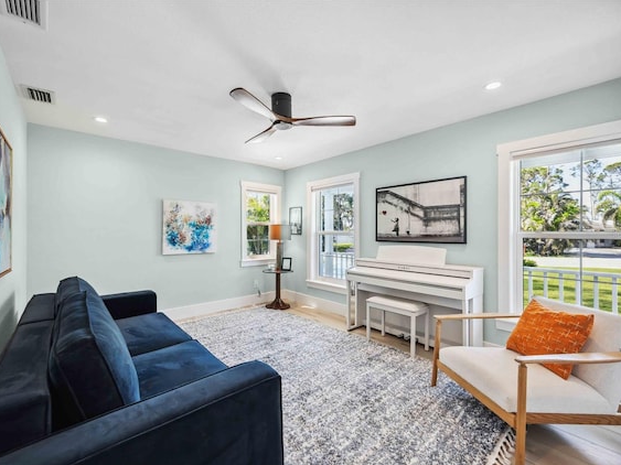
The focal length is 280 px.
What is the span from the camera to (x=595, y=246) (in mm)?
2470

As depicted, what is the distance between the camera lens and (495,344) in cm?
289

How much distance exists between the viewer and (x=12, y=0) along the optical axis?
140 centimetres

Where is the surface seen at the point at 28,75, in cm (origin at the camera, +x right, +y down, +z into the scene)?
(-213, -119, 205)

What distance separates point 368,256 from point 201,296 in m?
2.57

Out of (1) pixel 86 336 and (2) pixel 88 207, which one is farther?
(2) pixel 88 207

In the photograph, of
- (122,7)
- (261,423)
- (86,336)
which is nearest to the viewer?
(86,336)

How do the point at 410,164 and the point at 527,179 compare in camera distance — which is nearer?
the point at 527,179

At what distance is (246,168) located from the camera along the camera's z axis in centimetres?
477

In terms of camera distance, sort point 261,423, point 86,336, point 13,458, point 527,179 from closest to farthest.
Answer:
point 13,458 < point 86,336 < point 261,423 < point 527,179

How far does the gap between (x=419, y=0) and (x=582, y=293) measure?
8.79 feet

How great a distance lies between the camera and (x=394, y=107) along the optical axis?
278 cm

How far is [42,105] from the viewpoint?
2551 mm

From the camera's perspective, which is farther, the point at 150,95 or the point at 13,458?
the point at 150,95

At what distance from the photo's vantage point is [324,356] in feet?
9.46

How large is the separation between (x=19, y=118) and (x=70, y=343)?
269cm

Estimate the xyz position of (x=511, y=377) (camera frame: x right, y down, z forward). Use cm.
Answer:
(119, 87, 177)

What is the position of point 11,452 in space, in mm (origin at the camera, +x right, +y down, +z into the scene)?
(-787, 579, 708)

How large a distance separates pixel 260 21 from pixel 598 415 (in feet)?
9.41

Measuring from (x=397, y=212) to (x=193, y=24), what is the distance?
287 cm

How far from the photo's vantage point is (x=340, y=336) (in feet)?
11.3

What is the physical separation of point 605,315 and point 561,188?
1277 millimetres

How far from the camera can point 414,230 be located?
138 inches
